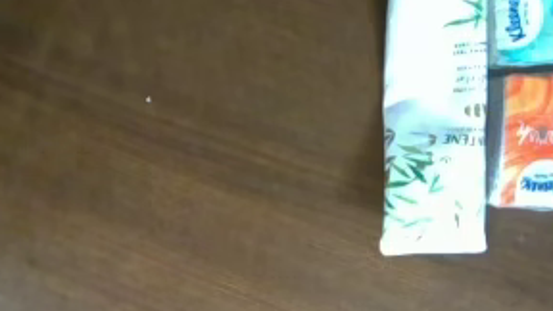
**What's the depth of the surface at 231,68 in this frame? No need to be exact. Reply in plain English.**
The distance between the lens and the surface at 231,68 is 38cm.

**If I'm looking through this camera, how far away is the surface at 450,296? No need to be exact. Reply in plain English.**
In camera coordinates, the surface at 450,296 has a depth of 39cm.

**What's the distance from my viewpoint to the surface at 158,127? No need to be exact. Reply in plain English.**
From the lens, the surface at 158,127 is about 38cm away.

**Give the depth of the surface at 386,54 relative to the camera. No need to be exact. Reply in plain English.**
The distance between the lens and the surface at 386,54 is 37cm.

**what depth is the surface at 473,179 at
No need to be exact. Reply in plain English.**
The depth of the surface at 473,179 is 35cm.

